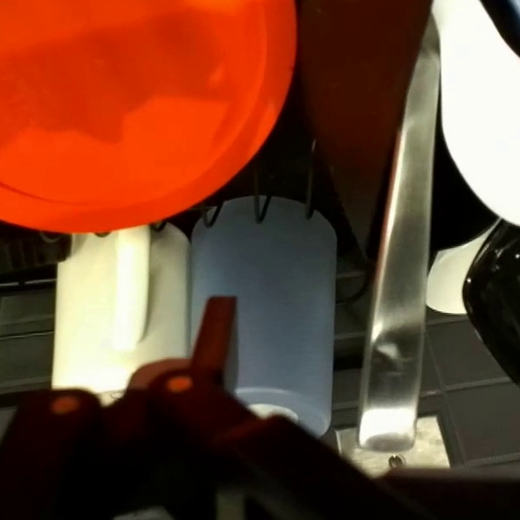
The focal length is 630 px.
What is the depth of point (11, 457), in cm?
9.3
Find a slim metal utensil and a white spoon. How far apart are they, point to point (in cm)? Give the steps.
Slim metal utensil: at (388, 386), depth ≈ 17.0 cm
White spoon: at (509, 125), depth ≈ 17.0 cm
Difference in the image plane ≈ 7.8 cm
Depth difference = 17.0 - 17.0 = 0.0 cm
Straight-line distance = √(difference in the image plane² + depth difference²) = √(7.8² + 0.0²) = 7.8 cm
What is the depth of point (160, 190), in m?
0.276
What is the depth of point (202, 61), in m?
0.246
